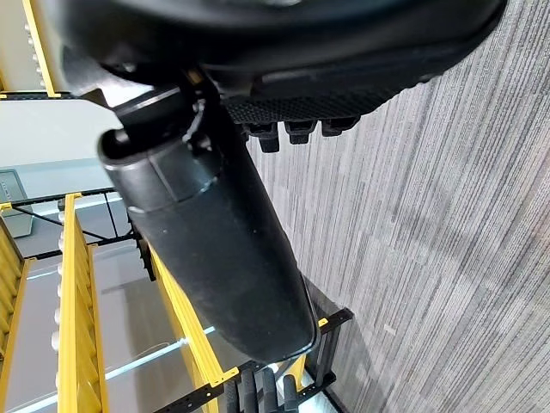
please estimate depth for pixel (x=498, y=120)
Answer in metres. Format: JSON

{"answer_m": 0.522}

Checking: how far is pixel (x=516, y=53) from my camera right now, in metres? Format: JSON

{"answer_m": 0.478}

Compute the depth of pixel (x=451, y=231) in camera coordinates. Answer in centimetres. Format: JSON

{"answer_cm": 64.3}

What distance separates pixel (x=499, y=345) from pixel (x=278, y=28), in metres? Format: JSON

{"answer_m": 0.840}

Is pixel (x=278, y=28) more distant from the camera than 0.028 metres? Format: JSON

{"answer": true}

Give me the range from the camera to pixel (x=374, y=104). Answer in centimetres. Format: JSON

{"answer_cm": 7.2}

